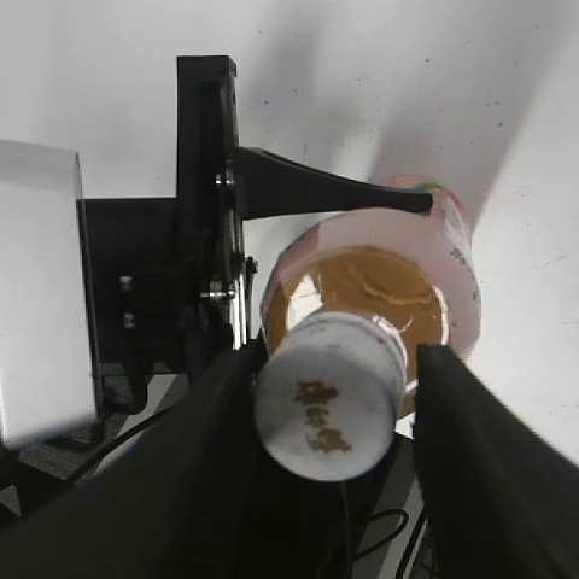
- jaw tip to the cap distance: 0.9cm
